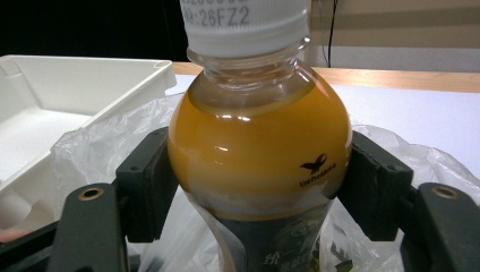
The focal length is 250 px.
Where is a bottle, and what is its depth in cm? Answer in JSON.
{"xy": [260, 128], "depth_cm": 6.6}
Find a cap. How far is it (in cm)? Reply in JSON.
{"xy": [236, 28], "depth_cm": 6.0}
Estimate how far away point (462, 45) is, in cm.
115.6
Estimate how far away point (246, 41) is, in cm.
6.1
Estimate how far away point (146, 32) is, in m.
1.360
